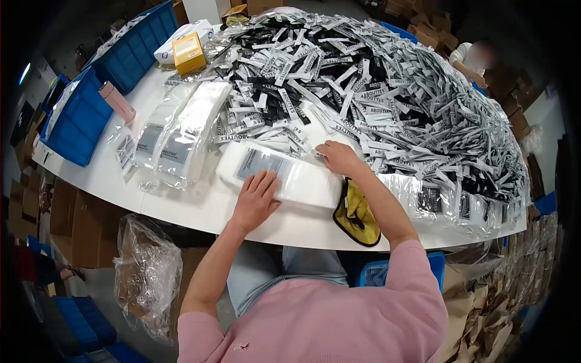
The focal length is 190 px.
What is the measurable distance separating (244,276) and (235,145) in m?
0.405

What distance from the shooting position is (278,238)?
18.09 inches

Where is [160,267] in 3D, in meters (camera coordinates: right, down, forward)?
(-0.502, 0.344, 0.549)

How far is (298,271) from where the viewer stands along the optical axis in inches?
19.81

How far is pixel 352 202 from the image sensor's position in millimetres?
444

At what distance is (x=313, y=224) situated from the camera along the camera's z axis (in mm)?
456

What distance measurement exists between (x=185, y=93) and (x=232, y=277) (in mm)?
639

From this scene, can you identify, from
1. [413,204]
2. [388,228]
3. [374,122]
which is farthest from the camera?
[374,122]

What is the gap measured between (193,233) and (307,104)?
75.8cm

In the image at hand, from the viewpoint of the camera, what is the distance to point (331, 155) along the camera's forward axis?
44.6 centimetres

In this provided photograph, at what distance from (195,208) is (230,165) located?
0.156 m

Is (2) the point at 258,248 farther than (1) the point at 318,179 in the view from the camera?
Yes

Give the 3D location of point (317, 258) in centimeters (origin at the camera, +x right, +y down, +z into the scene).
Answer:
(8.8, 22.9, 50.6)

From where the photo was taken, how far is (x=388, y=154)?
1.635 feet

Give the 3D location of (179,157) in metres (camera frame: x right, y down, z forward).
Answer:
(-0.280, -0.060, 0.420)

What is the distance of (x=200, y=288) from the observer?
0.269 meters

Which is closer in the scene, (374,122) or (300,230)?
(300,230)

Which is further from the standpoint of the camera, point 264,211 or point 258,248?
point 258,248

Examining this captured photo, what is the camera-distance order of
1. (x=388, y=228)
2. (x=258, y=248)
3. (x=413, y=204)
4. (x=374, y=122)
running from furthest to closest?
(x=258, y=248)
(x=374, y=122)
(x=413, y=204)
(x=388, y=228)

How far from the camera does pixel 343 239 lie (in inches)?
17.56

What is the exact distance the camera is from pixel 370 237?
0.441 m

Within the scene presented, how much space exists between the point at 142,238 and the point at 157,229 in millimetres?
197

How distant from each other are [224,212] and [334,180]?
0.955ft
